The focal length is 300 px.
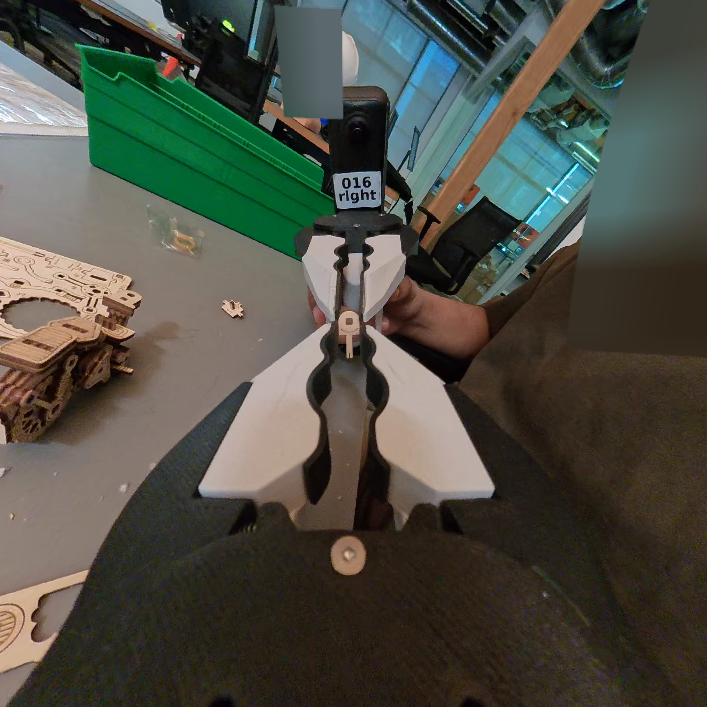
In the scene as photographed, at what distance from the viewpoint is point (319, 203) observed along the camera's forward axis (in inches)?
15.50

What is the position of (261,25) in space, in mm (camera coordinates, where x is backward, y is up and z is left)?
(-871, 961, 271)

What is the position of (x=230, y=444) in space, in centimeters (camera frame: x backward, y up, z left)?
(-7.4, -2.3, 3.1)

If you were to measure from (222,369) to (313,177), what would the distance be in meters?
0.466

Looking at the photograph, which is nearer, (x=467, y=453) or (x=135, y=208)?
(x=467, y=453)

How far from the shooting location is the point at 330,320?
0.147 m

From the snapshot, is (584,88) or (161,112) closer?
(161,112)

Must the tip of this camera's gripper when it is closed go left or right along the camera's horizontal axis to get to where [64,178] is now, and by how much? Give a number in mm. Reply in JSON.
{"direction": "left", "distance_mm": 284}

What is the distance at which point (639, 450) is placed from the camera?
0.159 meters

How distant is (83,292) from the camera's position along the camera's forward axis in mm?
206

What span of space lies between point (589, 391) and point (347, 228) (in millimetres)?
205

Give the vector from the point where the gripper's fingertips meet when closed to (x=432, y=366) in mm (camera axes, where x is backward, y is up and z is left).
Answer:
(-247, -32, -106)

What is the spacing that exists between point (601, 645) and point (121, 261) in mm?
334

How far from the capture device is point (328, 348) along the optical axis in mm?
118

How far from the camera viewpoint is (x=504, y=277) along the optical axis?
3480mm

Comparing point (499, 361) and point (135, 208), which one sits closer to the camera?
point (499, 361)

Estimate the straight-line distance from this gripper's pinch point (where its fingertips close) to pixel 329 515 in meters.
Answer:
0.122

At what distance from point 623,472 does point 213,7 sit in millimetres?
5946

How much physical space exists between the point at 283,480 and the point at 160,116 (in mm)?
415

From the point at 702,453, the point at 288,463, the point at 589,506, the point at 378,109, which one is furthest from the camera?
the point at 378,109

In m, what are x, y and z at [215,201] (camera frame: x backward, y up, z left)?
(-0.378, 0.193, 0.176)

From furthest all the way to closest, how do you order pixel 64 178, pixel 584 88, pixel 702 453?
pixel 584 88 > pixel 64 178 > pixel 702 453

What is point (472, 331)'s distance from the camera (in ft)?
1.205

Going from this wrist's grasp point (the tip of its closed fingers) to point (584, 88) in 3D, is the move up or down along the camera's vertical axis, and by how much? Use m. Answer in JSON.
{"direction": "up", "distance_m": 2.675}

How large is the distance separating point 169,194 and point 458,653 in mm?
470

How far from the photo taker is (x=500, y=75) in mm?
4123

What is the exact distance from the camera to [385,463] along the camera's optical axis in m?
0.070
